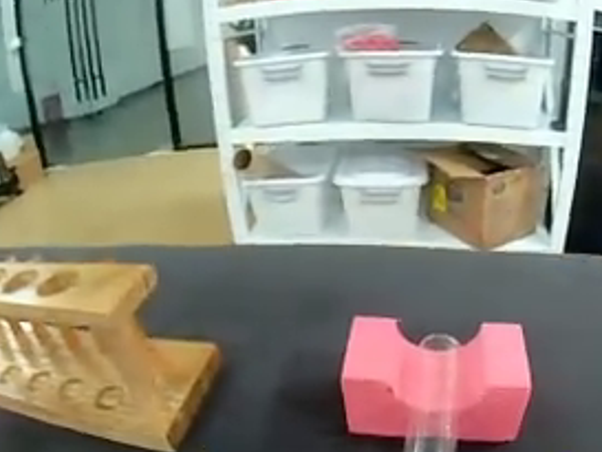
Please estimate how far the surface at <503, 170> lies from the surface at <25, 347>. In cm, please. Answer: 144 cm
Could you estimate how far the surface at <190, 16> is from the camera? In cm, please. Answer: 312 cm
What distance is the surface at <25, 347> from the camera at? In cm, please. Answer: 27 cm
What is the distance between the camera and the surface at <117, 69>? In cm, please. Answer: 340 cm
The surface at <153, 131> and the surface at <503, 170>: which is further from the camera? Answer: the surface at <153, 131>
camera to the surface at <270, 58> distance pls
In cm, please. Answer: 138 cm
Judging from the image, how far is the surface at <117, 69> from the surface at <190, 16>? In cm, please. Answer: 74 cm
